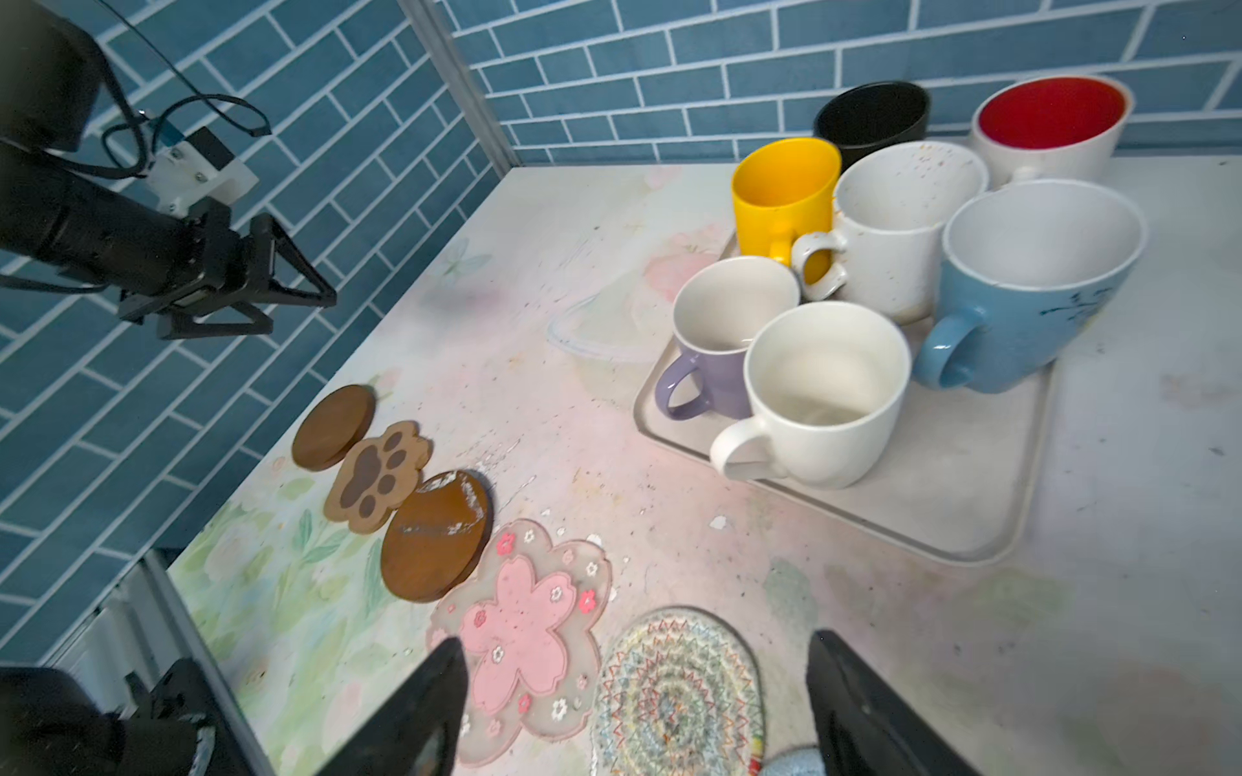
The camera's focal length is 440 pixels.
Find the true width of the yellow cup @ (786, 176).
3.2 inches
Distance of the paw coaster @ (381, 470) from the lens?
18.2 inches
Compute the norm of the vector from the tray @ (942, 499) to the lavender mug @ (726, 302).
7.5 inches
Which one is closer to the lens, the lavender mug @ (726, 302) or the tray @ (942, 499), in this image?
the tray
